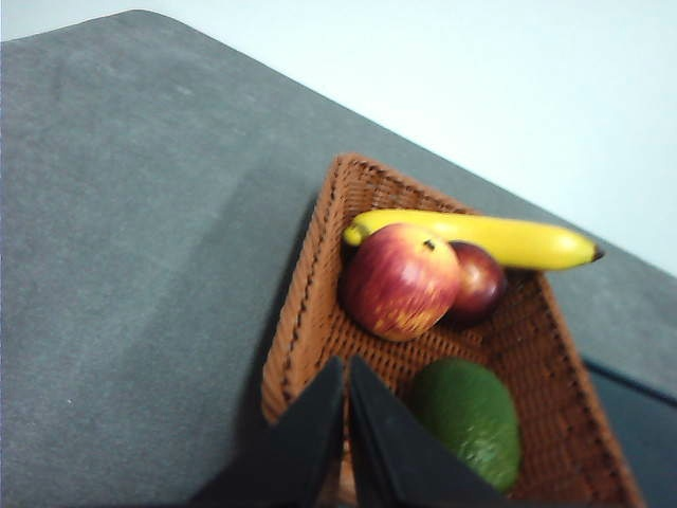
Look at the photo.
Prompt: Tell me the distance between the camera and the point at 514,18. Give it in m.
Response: Somewhere near 0.598m.

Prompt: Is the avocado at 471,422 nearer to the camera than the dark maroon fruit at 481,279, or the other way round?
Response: The avocado is nearer.

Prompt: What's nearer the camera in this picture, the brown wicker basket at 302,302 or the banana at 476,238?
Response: The brown wicker basket, I think.

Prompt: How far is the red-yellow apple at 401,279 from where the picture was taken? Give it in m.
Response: Around 0.282m.

